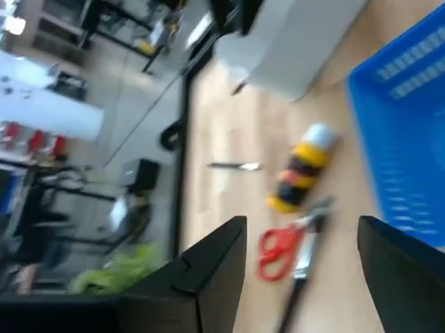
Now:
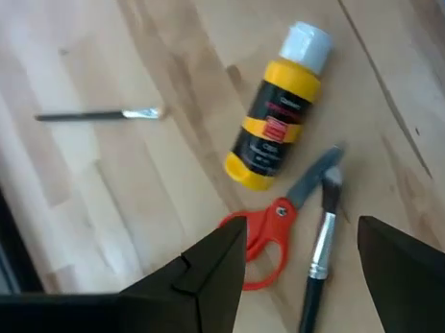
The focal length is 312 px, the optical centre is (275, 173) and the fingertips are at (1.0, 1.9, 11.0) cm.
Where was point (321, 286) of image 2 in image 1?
[303, 284]
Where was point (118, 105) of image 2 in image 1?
[243, 161]
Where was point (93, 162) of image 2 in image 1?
[223, 192]
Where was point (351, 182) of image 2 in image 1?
[332, 220]
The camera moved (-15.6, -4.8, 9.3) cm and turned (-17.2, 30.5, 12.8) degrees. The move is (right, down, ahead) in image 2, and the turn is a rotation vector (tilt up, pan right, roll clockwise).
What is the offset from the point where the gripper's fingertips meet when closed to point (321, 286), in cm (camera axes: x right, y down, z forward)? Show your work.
In image 1: (303, 284)
Lens distortion: small
Without the rotation = (303, 284) rotated by (17.2, -30.5, -12.8) degrees = (146, 200)
Disparity in x = 146 - 321 = -175 px
Pixels from centre = 146 - 275 = -129 px
Depth = (focal length · move right - pixels from centre · move ahead) / disparity = (312 · (-15.6) - (-129) · 9.3) / (-175) = (-4867.2 - (-1199.7)) / (-175) = -3667.5 / (-175) = 21.0 cm
Right of the camera = (x - centre x) · depth / focal length = (321 - 275) · 21.0 / 312 = 3.1 cm
Down from the camera = (y - centre y) · depth / focal length = (286 - 173) · 21.0 / 312 = 7.6 cm
Offset = (right, down, depth) - fingertips = (3.1, 7.6, 21.0) - (1.0, 1.9, 11.0) = (2.1, 5.7, 10.0) cm
Between the fingers? no
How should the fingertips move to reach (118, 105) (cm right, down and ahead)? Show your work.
In image 1: (243, 161)
Lens distortion: small
Without the rotation = (243, 161) rotated by (17.2, -30.5, -12.8) degrees = (21, 79)
Disparity in x = 21 - 118 = -97 px
Pixels from centre = 21 - 275 = -254 px
Depth = (focal length · move right - pixels from centre · move ahead) / disparity = (312 · (-15.6) - (-254) · 9.3) / (-97) = (-4867.2 - (-2362.2)) / (-97) = -2505 / (-97) = 25.8 cm
Right of the camera ≈ -13.0 cm
Down from the camera ≈ -5.8 cm
Offset = (right, down, depth) - fingertips = (-13.0, -5.8, 25.8) - (1.0, 1.9, 11.0) = (-14.0, -7.7, 14.8) cm
Between the fingers? no
